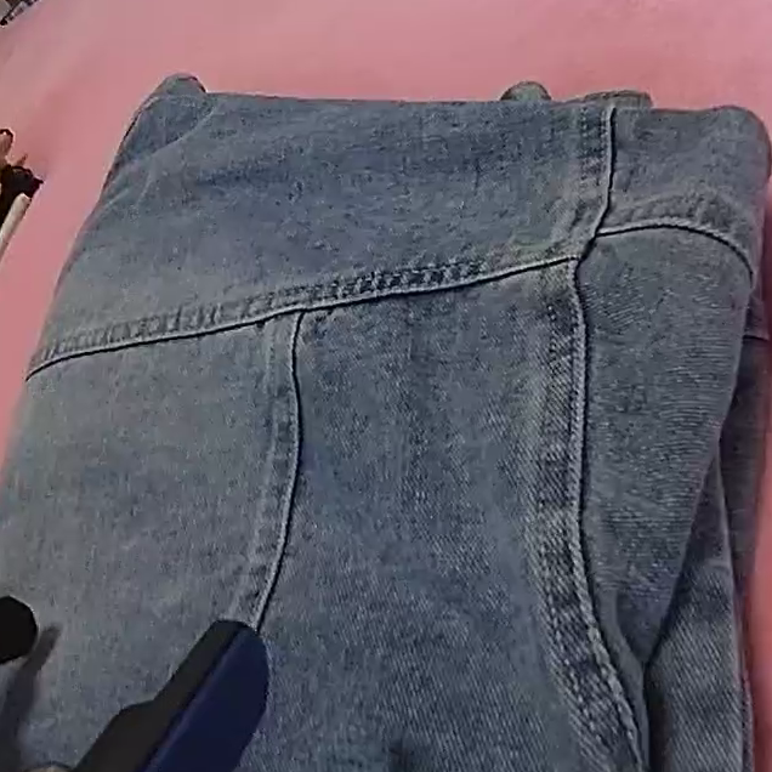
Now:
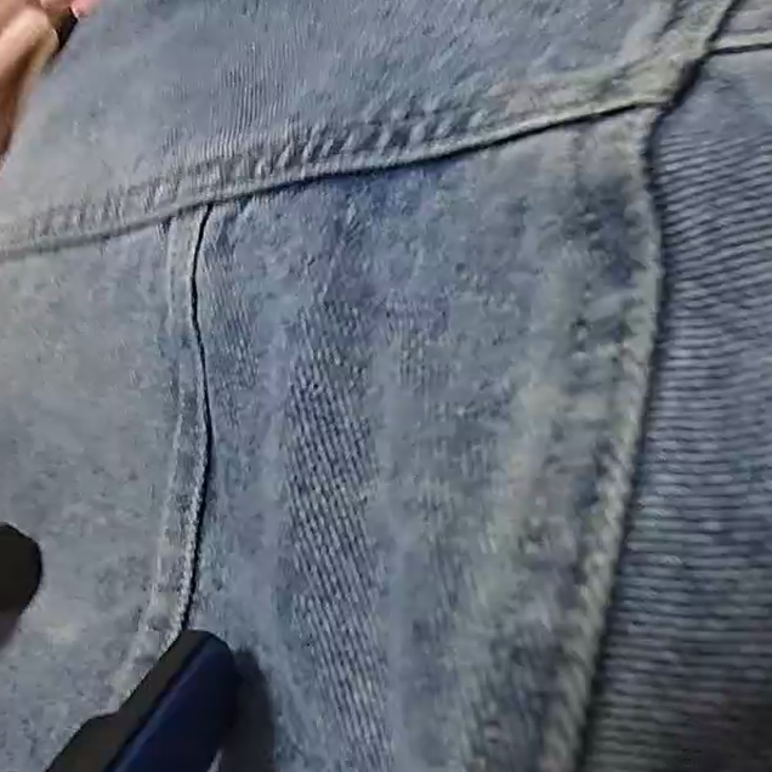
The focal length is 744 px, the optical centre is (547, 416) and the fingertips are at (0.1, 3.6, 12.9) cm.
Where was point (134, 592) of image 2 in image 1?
[234, 557]
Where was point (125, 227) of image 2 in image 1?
[221, 328]
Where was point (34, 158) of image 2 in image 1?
[113, 284]
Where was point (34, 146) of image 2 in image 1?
[111, 276]
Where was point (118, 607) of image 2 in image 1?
[219, 570]
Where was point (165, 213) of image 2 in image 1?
[260, 317]
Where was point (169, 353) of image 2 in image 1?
[262, 403]
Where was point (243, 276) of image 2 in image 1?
[333, 348]
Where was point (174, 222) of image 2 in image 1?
[269, 322]
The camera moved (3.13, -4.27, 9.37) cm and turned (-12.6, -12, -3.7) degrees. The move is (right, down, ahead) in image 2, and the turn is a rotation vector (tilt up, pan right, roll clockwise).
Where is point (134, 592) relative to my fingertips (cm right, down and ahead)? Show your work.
Same point in image 1: (234, 557)
Lens distortion: too large to triangulate
Depth by eye ≈ 11.1 cm
Right of the camera ≈ -7.1 cm
Down from the camera ≈ 3.0 cm
Offset = (right, down, depth) − fingertips = (-7.1, 3.0, 11.1) − (0.1, 3.6, 12.9) = (-7.2, -0.6, -1.8) cm
If I closed now, would that point be between the fingertips? no
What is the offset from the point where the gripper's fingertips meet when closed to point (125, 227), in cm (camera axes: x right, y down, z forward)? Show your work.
Same point in image 1: (221, 328)
Lens distortion: too large to triangulate
Depth by eye ≈ 12.7 cm
Right of the camera ≈ -8.4 cm
Down from the camera ≈ -3.8 cm
Offset = (right, down, depth) − fingertips = (-8.4, -3.8, 12.7) − (0.1, 3.6, 12.9) = (-8.5, -7.4, -0.2) cm
If I closed now, would that point be between the fingertips? no
